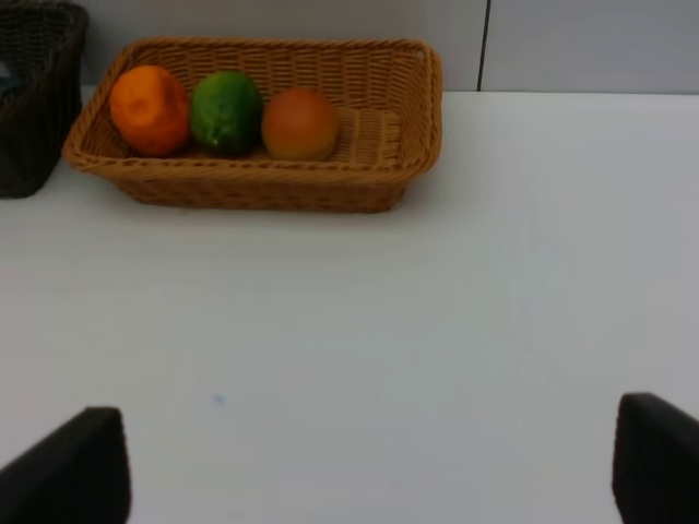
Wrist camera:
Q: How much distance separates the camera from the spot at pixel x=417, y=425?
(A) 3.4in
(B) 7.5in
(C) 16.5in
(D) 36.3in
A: C
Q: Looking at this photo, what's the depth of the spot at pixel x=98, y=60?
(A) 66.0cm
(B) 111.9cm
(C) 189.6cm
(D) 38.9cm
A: A
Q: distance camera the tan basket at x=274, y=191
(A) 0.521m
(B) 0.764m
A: A
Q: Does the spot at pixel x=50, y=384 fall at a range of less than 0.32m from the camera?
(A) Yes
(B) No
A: B
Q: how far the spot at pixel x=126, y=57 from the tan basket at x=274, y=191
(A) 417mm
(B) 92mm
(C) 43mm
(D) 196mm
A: D
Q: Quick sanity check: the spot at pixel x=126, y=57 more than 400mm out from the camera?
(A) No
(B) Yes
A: B
